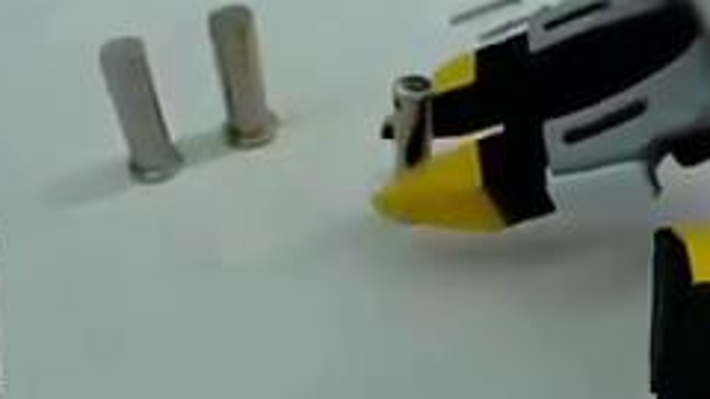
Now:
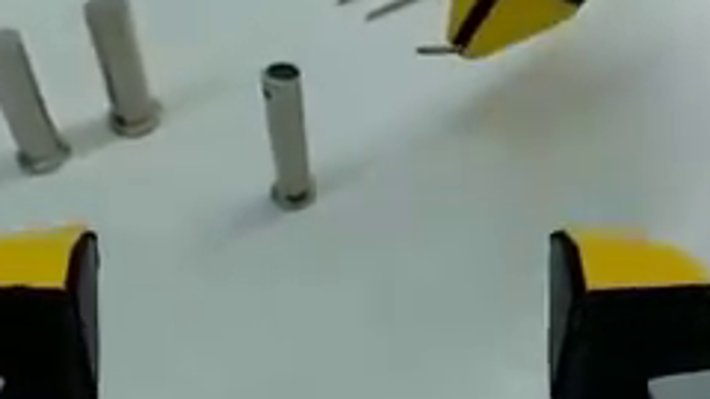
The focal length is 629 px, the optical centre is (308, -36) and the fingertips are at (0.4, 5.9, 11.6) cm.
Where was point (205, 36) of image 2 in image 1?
[322, 50]
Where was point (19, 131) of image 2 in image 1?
[133, 140]
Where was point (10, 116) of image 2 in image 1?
[126, 125]
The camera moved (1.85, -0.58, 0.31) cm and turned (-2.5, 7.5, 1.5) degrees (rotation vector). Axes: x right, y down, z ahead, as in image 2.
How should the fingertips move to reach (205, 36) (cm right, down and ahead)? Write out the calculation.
Match in image 1: (322, 50)
Lens distortion: small
Without the rotation = (322, 50) rotated by (2.5, -7.5, -1.5) degrees = (241, 23)
Disparity in x = 241 − 205 = 36 px
Pixels from centre = 241 − 308 = -67 px
Depth = (focal length × move right − pixels from centre × move ahead) ÷ disparity = (629 × 1.85 − (-67) × 0.31) ÷ 36 = (1163.65 − (-20.77)) ÷ 36 = 1184.42 ÷ 36 = 32.9 cm
Right of the camera ≈ -5.5 cm
Down from the camera ≈ 3.9 cm
From the fingertips = (right, down, depth) − fingertips = (-5.5, 3.9, 32.9) − (0.4, 5.9, 11.6) = (-5.9, -2.0, 21.3) cm
Is that point where the fingertips would close? no
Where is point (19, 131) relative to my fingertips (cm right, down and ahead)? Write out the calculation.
Match in image 1: (133, 140)
Lens distortion: too large to triangulate
Depth by eye ≈ 23.9 cm
Right of the camera ≈ -12.2 cm
Down from the camera ≈ 7.1 cm
From the fingertips = (right, down, depth) − fingertips = (-12.2, 7.1, 23.9) − (0.4, 5.9, 11.6) = (-12.6, 1.2, 12.3) cm
Is that point where the fingertips would close? no
